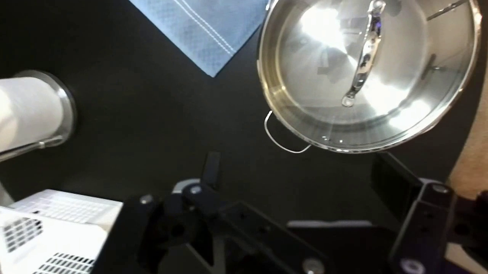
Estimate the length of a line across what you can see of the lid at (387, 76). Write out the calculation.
Actual span ≈ 24.1 cm
Edge pixels: (260, 76), (466, 76)
Span in the image = 466 − 260 = 206 px
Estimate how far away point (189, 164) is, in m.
0.57
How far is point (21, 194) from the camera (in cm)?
69.9
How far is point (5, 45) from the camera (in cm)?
57.5
